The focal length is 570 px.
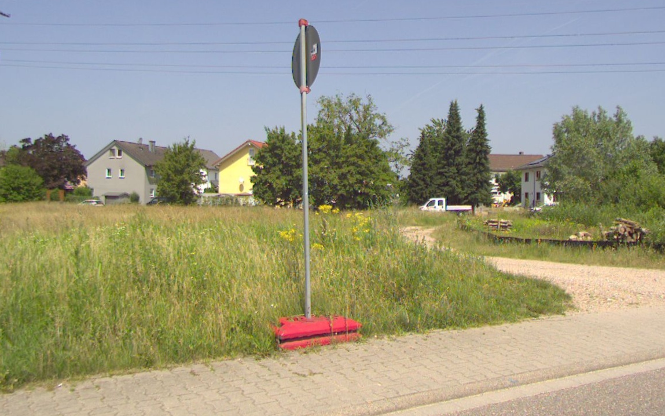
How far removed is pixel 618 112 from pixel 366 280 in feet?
138

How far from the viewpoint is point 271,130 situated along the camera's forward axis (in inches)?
2271

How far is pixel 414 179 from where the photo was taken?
69.8 m

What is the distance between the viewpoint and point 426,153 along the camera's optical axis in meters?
70.3

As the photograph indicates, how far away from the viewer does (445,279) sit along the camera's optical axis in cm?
773

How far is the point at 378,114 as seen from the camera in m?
74.5

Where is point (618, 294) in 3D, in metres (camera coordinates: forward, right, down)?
(7.76, 3.84, 1.10)

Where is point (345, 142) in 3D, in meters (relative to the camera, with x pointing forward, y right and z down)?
(56.44, 1.23, -6.30)

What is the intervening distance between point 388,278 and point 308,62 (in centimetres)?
284

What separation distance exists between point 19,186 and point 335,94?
134ft

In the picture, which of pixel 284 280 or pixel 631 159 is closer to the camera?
pixel 284 280

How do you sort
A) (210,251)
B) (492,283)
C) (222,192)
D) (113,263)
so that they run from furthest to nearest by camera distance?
(222,192)
(492,283)
(210,251)
(113,263)

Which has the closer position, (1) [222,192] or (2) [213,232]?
(2) [213,232]

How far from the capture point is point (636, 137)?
42.9 m

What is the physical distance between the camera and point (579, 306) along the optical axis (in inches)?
277

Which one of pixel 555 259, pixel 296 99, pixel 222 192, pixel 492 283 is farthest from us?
pixel 222 192

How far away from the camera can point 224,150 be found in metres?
79.2

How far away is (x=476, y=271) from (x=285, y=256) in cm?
309

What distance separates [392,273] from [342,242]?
1.90 metres

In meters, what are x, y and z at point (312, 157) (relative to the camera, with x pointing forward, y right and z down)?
(61.56, -2.19, -5.29)

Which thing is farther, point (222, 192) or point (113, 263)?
point (222, 192)

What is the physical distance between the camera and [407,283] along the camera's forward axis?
7110 millimetres

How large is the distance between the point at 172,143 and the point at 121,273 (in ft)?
197
